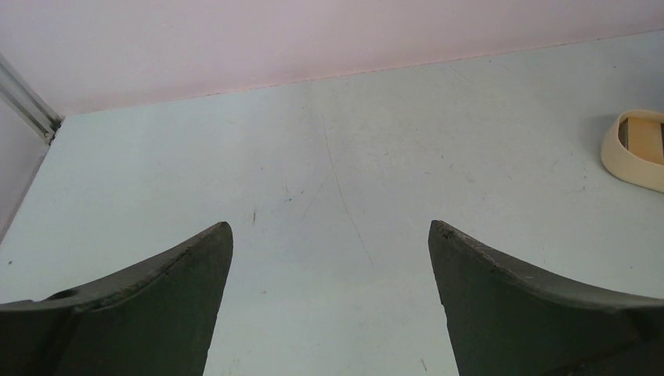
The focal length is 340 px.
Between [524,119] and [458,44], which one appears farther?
[458,44]

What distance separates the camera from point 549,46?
0.62 meters

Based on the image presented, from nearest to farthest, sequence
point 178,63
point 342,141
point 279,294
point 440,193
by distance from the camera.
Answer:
point 279,294, point 440,193, point 342,141, point 178,63

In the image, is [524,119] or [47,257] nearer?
[47,257]

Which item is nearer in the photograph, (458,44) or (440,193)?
(440,193)

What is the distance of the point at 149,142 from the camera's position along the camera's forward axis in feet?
1.71

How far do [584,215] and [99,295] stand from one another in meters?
0.48

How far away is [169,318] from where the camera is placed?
9.2 centimetres

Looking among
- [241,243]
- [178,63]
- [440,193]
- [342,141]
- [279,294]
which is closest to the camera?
[279,294]

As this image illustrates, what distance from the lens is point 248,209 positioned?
43.2 cm

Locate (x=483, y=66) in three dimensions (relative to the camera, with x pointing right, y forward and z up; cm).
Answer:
(26.3, 58.8, 21.6)

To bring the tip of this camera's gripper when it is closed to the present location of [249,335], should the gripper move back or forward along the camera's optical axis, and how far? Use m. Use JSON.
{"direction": "forward", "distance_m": 0.187}

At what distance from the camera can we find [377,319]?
339 mm

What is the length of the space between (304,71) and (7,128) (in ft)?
1.53

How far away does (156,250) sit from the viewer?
1.322 feet

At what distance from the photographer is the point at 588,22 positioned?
0.60 metres

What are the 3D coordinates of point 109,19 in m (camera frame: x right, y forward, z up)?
(-0.319, 0.473, 0.242)

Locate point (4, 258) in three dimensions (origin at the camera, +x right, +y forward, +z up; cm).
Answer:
(-40.4, 41.0, -8.5)

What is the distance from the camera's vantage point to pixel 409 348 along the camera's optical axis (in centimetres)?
32.0

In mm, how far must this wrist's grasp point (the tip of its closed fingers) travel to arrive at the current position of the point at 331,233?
255

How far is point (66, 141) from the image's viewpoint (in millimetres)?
534

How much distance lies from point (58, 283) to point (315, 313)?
0.992ft

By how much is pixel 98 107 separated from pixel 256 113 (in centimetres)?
28.6

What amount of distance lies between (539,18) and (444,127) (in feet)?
0.96

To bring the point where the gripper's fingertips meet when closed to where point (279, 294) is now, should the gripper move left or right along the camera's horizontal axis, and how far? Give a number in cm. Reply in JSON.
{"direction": "left", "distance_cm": 5.7}

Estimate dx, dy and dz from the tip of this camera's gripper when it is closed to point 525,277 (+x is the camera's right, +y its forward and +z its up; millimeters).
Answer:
(49, -67, -4)

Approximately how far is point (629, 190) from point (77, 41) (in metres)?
0.78
